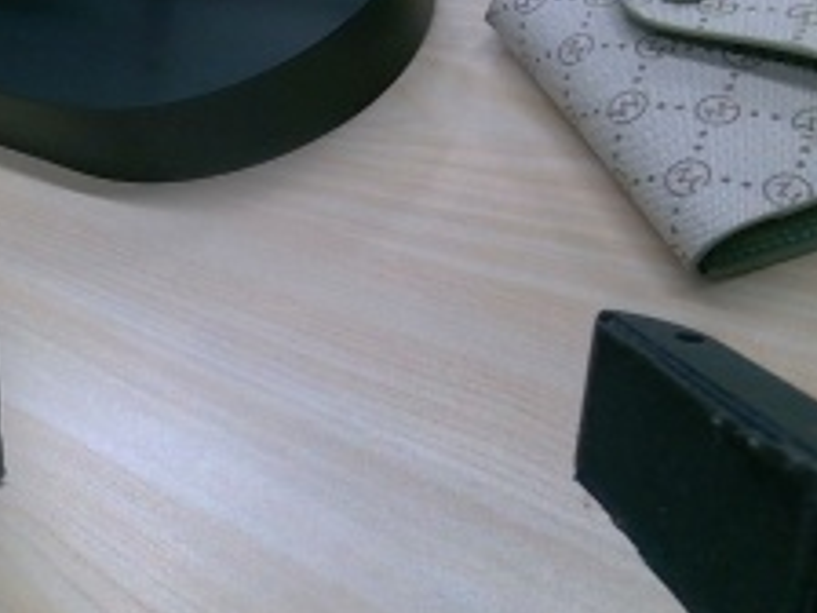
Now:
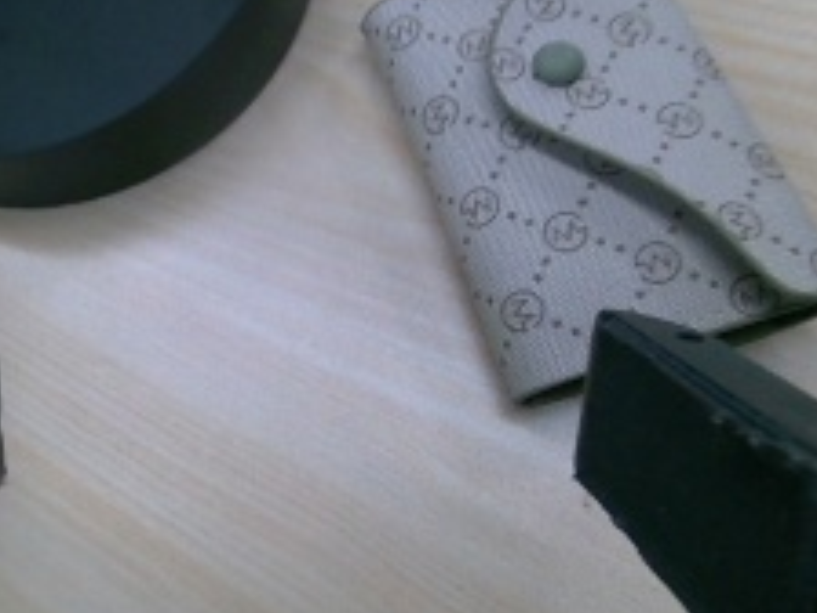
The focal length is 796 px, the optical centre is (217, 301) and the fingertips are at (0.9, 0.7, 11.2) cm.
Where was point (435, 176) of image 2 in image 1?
[576, 100]
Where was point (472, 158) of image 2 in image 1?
[613, 72]
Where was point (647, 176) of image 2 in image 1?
[792, 51]
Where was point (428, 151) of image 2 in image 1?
[567, 80]
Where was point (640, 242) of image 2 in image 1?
[794, 110]
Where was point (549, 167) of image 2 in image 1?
[690, 67]
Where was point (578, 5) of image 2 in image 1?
out of view
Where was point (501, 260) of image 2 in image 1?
[656, 143]
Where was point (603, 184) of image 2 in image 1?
[746, 73]
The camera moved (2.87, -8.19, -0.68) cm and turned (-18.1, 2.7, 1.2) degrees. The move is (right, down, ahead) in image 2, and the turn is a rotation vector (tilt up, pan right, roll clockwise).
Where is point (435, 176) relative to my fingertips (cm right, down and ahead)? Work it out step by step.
In image 1: (576, 100)
Lens distortion: small
Without the rotation = (576, 100) rotated by (18.1, -2.7, -1.2) degrees = (572, -202)
Shift in y = -202 - 176 = -378 px
Pixels from centre = -202 - 301 = -503 px
Depth = (focal length * move down - pixels from centre * move ahead) / shift = (796 * (-8.19) - (-503) * (-0.68)) / (-378) = (-6519.24 - 342.04) / (-378) = -6861.28 / (-378) = 18.2 cm
Right of the camera = (x - centre x) * depth / focal length = (435 - 217) * 18.2 / 796 = 5.0 cm
Down from the camera = (y - centre y) * depth / focal length = (176 - 301) * 18.2 / 796 = -2.9 cm
From the fingertips = (right, down, depth) - fingertips = (5.0, -2.9, 18.2) - (0.9, 0.7, 11.2) = (4.1, -3.6, 7.0) cm
Between the fingers? no
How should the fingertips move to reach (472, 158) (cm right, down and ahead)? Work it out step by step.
In image 1: (613, 72)
Lens distortion: small
Without the rotation = (613, 72) rotated by (18.1, -2.7, -1.2) degrees = (617, -239)
Shift in y = -239 - 158 = -397 px
Pixels from centre = -239 - 301 = -540 px
Depth = (focal length * move down - pixels from centre * move ahead) / shift = (796 * (-8.19) - (-540) * (-0.68)) / (-397) = (-6519.24 - 367.2) / (-397) = -6886.44 / (-397) = 17.3 cm
Right of the camera = (x - centre x) * depth / focal length = (472 - 217) * 17.3 / 796 = 5.5 cm
Down from the camera = (y - centre y) * depth / focal length = (158 - 301) * 17.3 / 796 = -3.1 cm
From the fingertips = (right, down, depth) - fingertips = (5.5, -3.1, 17.3) - (0.9, 0.7, 11.2) = (4.6, -3.8, 6.1) cm
Between the fingers? no
